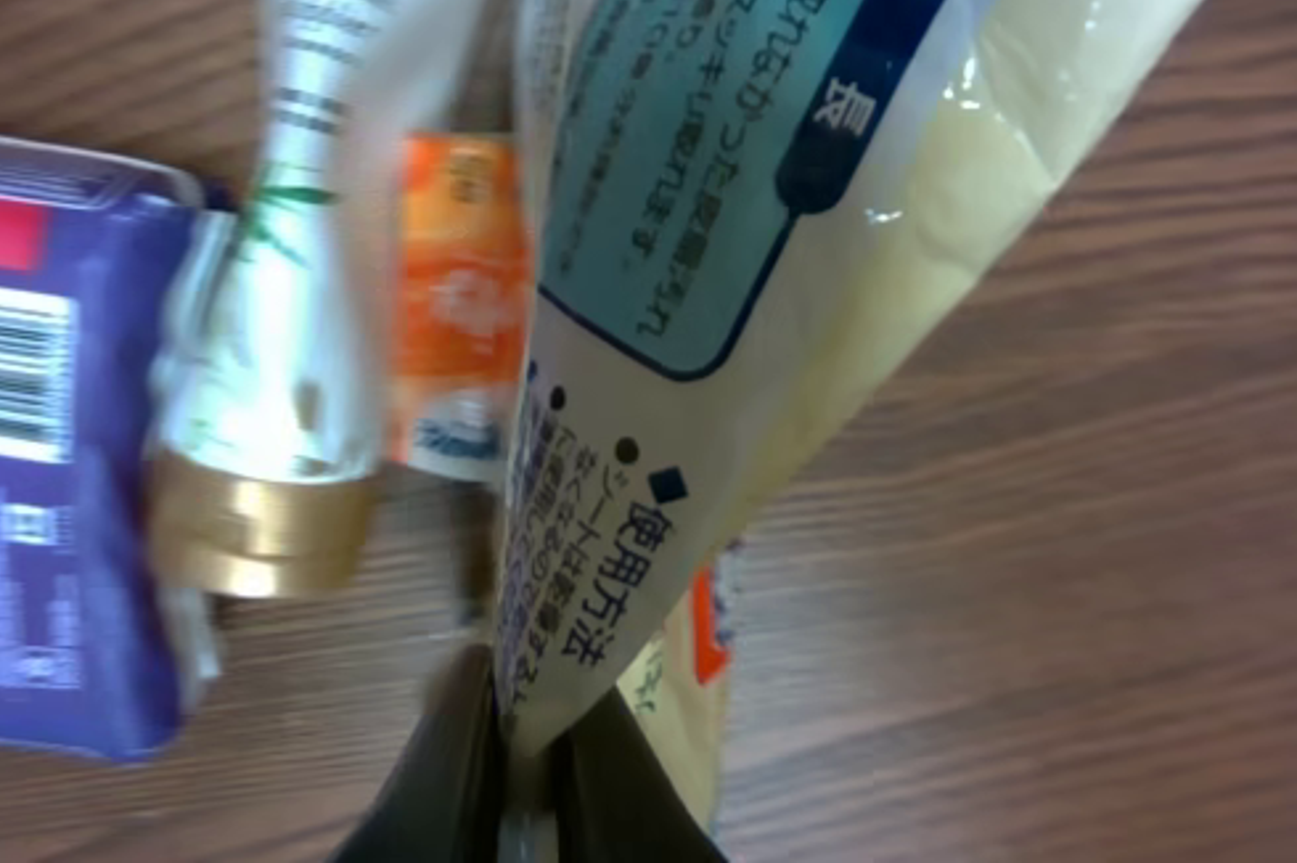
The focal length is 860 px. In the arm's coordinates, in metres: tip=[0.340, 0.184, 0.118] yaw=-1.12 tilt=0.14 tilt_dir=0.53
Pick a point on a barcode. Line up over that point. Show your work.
Barcode: at (14, 321)
Where the gripper would land: (525, 698)
Offset right in the picture ≈ -0.095 m
Offset up in the picture ≈ 0.027 m
Picture right, in the arm's axes = (cos(yaw), sin(yaw)) = (cos(-1.12), sin(-1.12)) = (0.436, -0.900)
Picture up, in the arm's axes = (-sin(yaw), cos(yaw)) = (0.900, 0.436)
Move = offset right × picture right + offset up × picture up = -0.095 × (0.436, -0.900) + 0.027 × (0.900, 0.436) = (-0.017, 0.097) m
Target = tip + move = (0.340, 0.184) + (-0.017, 0.097) = (0.323, 0.281) m
Distance to move = √((-0.017)² + 0.097²) = 0.098 m
Lined up before the move (within 0.02 m)? 0.098 ≥ 0.02, so no
